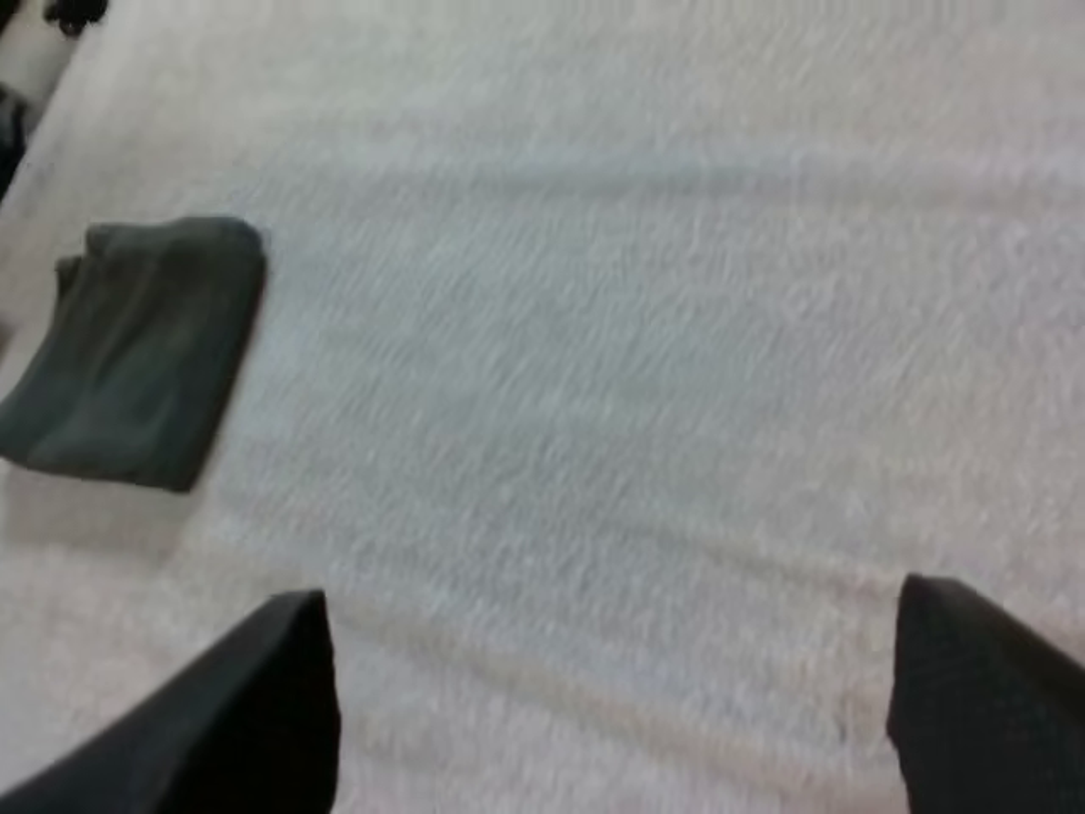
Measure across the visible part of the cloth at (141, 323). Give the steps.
Real size ≈ 14.9 cm
Endpoints: (88, 477), (176, 222)
Size in pixels = √((176 - 88)² + (477 - 222)²) = 270 px
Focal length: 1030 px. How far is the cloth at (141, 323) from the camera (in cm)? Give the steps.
Depth = focal length · real size / size in pixels = 1030 · 14.9 / 270 = 56.8 cm
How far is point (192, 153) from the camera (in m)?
0.604
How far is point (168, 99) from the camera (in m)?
0.635
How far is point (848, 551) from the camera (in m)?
0.367
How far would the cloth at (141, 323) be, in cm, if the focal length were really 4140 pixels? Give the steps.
Depth = focal length · real size / size in pixels = 4140 · 14.9 / 270 = 228.5 cm
